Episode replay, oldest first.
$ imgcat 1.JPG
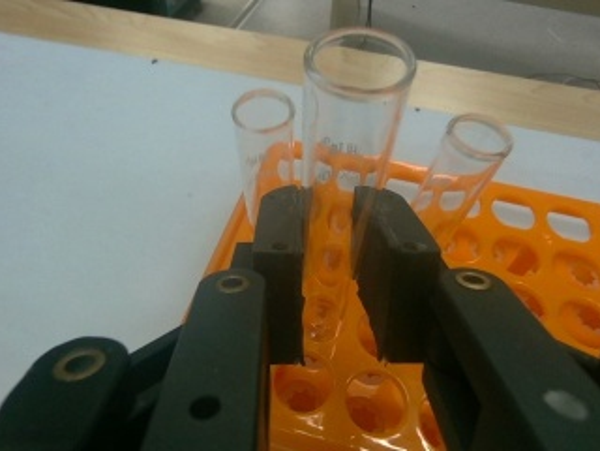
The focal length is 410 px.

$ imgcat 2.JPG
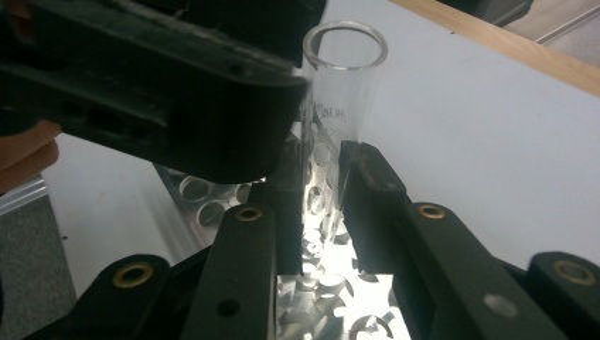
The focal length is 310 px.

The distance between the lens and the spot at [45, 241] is 98.2cm.
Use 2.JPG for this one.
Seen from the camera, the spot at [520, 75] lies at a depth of 34.9cm.
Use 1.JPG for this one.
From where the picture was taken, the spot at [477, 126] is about 9.5cm away.
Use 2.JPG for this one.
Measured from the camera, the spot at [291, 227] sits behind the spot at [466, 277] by 2.8cm.
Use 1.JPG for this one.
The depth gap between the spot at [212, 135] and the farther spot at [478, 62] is 134.8cm.
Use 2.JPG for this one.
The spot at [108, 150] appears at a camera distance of 28.9cm.
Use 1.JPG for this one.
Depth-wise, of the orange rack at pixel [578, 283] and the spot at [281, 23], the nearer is the orange rack at pixel [578, 283].
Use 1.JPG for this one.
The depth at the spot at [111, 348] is 6.2cm.
